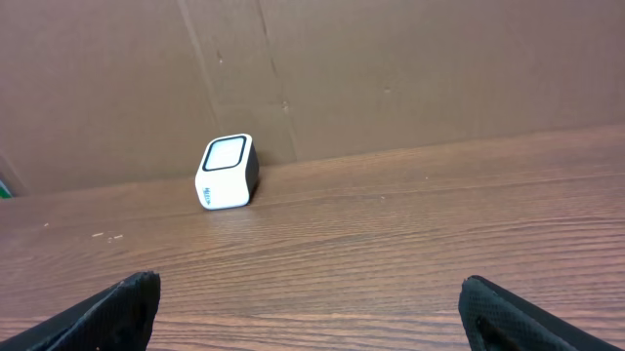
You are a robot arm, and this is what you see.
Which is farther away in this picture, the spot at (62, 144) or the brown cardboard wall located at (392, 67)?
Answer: the spot at (62, 144)
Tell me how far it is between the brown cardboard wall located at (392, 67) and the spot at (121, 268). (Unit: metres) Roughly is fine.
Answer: 0.54 metres
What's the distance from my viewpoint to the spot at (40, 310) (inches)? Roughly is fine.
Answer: 16 inches
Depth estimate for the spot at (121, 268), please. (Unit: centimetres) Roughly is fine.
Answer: 45 centimetres
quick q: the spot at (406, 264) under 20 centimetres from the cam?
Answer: no
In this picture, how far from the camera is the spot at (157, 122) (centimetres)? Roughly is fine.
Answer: 69 centimetres
